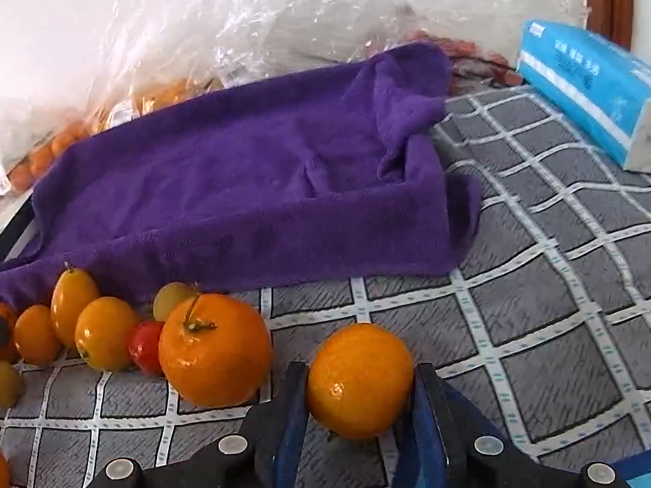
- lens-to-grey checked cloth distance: 129 mm
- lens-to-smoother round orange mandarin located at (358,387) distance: 98 mm
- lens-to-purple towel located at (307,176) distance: 217 mm
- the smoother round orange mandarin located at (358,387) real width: 29 mm
